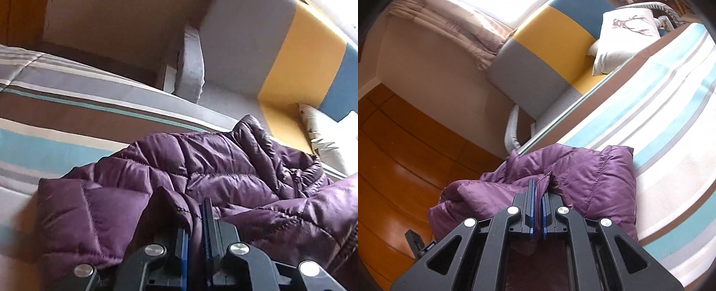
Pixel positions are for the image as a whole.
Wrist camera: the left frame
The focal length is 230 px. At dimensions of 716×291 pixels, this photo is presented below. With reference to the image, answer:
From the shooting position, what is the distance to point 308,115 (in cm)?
96.7

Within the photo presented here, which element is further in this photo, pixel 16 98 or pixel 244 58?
pixel 244 58

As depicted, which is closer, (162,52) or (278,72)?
(278,72)

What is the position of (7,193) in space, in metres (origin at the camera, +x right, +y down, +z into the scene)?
(-0.167, 0.044, 0.169)

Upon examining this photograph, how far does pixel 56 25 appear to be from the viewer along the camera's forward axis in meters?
1.23

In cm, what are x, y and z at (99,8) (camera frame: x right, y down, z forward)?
(-50.6, -84.0, 115.0)

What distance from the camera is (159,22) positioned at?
3.868 feet

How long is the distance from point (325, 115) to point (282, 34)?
1.545 feet

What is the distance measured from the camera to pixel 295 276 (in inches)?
2.53

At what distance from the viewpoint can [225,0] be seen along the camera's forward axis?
81.7 cm

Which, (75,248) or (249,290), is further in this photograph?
(75,248)

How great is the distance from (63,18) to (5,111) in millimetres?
1373

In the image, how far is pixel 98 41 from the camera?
129.0 cm

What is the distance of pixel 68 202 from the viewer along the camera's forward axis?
14.7 cm

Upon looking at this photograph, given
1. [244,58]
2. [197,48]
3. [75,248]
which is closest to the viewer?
[75,248]

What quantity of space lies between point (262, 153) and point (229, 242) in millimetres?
176

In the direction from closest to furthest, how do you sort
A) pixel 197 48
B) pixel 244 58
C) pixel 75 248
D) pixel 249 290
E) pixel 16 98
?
pixel 249 290
pixel 75 248
pixel 16 98
pixel 197 48
pixel 244 58

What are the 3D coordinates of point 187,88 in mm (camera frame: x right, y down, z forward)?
(21, -144, 562)

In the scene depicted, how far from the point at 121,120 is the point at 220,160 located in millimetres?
137

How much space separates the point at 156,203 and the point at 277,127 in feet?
2.94

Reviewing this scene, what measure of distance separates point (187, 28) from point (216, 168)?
2.556 feet

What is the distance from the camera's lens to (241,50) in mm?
919

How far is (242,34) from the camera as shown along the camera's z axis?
2.899ft
